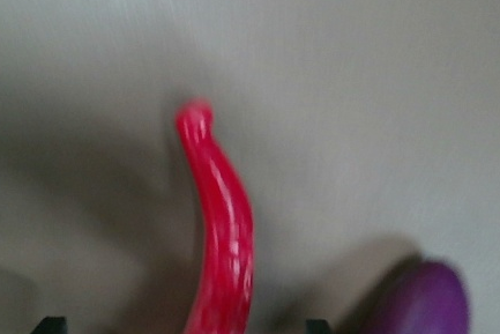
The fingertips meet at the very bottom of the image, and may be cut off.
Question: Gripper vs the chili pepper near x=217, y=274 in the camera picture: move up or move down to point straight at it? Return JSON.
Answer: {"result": "up"}

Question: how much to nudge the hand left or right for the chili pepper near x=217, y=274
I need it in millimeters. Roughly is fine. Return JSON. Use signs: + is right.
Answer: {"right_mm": 11}

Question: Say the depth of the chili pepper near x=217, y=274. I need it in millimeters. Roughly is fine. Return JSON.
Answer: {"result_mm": 150}

